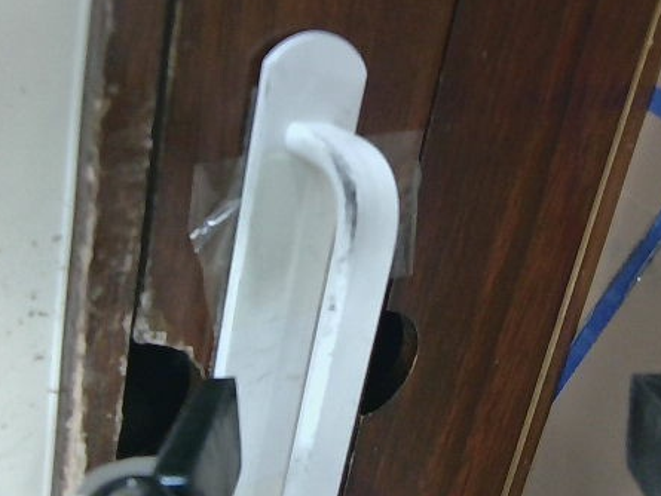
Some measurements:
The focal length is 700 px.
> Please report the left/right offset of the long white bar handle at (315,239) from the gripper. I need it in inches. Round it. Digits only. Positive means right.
-1
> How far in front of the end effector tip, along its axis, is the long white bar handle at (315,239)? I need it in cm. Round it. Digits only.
2
